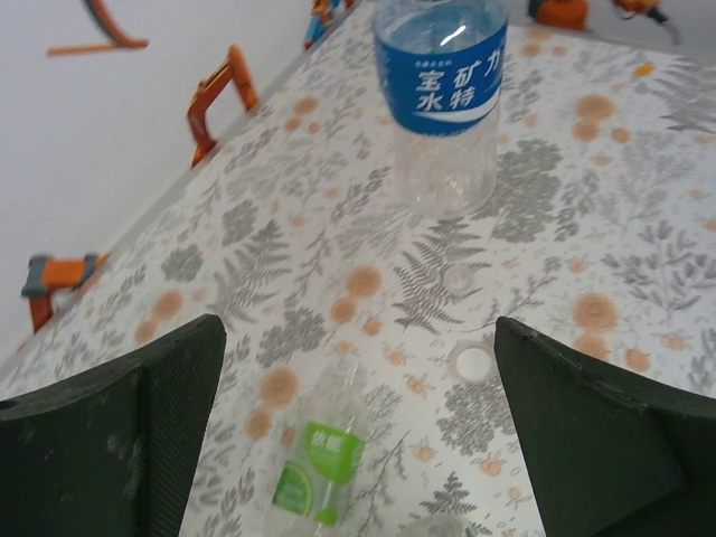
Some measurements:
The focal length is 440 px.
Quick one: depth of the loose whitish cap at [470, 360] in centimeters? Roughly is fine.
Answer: 43 cm
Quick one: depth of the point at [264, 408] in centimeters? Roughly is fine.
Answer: 46 cm
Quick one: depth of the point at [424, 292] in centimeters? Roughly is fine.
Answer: 48 cm
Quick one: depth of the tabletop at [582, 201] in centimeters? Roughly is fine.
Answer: 49 cm
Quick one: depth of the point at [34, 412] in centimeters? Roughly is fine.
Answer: 7 cm
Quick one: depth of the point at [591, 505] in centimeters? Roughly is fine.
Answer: 9 cm
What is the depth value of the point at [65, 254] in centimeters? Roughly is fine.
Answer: 60 cm
